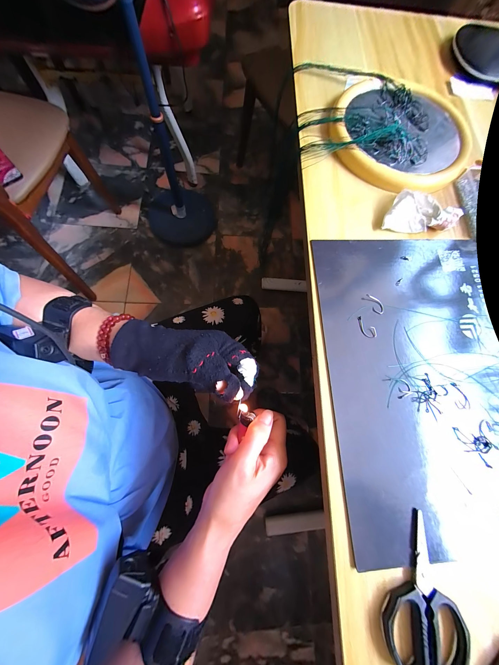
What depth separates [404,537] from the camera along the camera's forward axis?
18.7 centimetres

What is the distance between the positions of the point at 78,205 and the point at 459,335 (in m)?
1.593

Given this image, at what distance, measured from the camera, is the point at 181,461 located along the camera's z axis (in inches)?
17.08

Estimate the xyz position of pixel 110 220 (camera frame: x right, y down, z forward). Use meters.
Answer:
(-0.705, -0.568, 1.161)

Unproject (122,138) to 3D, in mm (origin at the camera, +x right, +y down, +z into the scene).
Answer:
(-718, -1093, 1286)

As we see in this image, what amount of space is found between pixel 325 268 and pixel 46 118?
1.128 m

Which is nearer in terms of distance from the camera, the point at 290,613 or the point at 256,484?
the point at 256,484

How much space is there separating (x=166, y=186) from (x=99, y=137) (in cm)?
49.8

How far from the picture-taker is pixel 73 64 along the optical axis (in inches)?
30.72

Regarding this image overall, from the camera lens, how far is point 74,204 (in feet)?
3.848

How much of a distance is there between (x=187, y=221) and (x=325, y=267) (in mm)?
1137

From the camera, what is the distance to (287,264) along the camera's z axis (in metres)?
1.169

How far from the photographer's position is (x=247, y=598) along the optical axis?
0.830m

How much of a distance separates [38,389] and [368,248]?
360 mm

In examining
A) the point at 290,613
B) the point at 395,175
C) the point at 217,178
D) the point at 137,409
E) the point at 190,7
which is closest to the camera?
the point at 395,175

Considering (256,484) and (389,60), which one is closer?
(256,484)

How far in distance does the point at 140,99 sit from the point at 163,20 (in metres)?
0.883

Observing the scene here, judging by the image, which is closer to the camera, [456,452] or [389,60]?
[456,452]

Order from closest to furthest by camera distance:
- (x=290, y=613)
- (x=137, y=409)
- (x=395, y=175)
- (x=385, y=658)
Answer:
(x=385, y=658), (x=395, y=175), (x=137, y=409), (x=290, y=613)

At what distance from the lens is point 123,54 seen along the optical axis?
65.3cm

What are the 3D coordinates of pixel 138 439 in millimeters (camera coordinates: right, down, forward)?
(-159, 154, 328)

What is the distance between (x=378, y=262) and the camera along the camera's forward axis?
0.256 metres

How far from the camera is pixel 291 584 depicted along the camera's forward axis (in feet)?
2.809
